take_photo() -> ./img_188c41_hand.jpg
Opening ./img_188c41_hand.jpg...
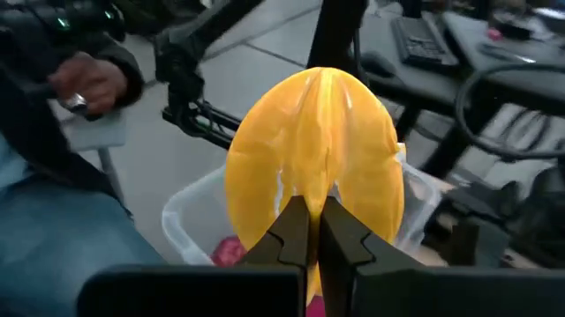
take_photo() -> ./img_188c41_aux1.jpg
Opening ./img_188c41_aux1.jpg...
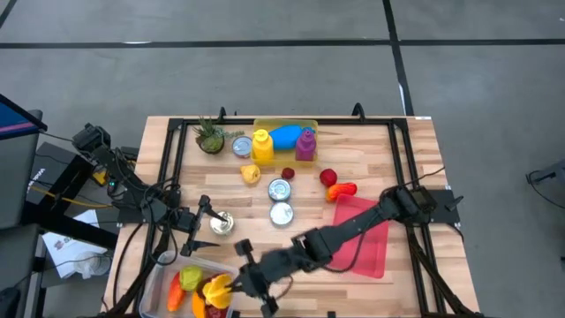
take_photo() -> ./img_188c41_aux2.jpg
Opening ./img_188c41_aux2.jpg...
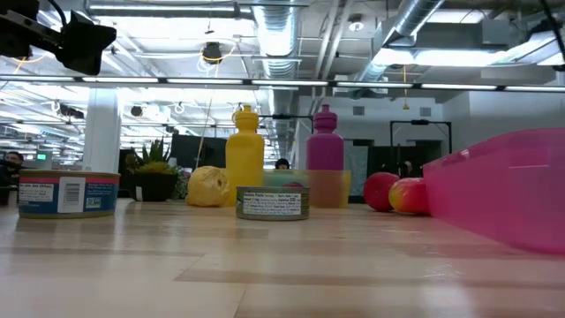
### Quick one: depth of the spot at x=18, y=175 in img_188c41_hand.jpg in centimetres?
55.9 cm

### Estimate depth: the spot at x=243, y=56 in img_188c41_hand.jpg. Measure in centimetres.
292.3 cm

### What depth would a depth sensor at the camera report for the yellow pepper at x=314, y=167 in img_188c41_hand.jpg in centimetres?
10.0 cm

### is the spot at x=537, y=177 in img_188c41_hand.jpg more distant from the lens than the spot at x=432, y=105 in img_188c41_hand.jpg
no

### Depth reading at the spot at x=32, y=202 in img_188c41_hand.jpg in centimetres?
57.1 cm

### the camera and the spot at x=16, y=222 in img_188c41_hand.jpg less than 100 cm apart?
yes

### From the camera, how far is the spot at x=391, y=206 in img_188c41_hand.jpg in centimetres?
11.8 cm

